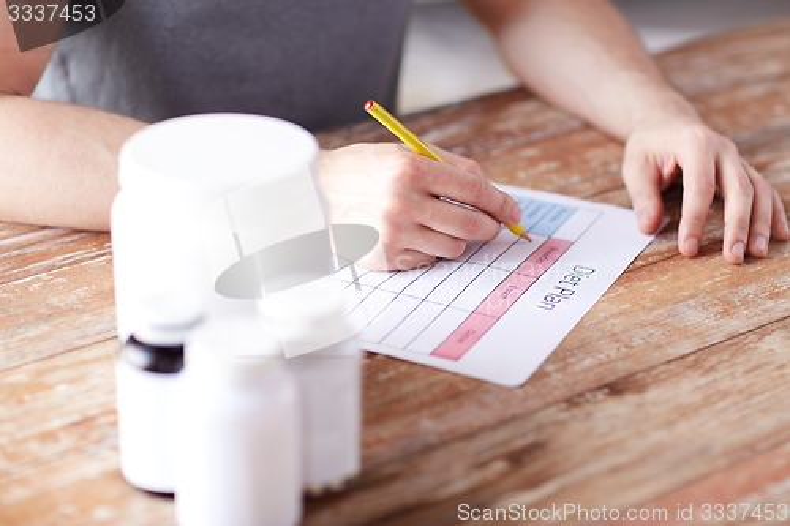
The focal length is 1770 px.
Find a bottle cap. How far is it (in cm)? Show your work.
Location: (310, 316)
Endpoints: (266, 319), (357, 316)
Size in pixels = √((357 - 266)² + (319 - 316)²) = 91 px
True size ≈ 4.6 cm
Depth = focal length · true size / size in pixels = 1770 · 4.6 / 91 = 89.5 cm
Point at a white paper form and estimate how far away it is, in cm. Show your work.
Location: (503, 291)
Endpoints: (367, 348), (651, 237)
Size in pixels = √((651 - 367)² + (348 - 237)²) = 305 px
True size ≈ 19.7 cm
Depth = focal length · true size / size in pixels = 1770 · 19.7 / 305 = 114.3 cm
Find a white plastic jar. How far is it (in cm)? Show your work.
Location: (195, 193)
Endpoints: (116, 281), (293, 123)
Size in pixels = √((293 - 116)² + (281 - 123)²) = 237 px
True size ≈ 12.6 cm
Depth = focal length · true size / size in pixels = 1770 · 12.6 / 237 = 94.1 cm
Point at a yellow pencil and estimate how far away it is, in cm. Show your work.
Location: (419, 146)
Endpoints: (367, 101), (530, 240)
Size in pixels = √((530 - 367)² + (240 - 101)²) = 214 px
True size ≈ 14.2 cm
Depth = focal length · true size / size in pixels = 1770 · 14.2 / 214 = 117.4 cm
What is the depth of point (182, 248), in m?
0.938
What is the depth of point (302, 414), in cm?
90.6
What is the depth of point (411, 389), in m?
1.043
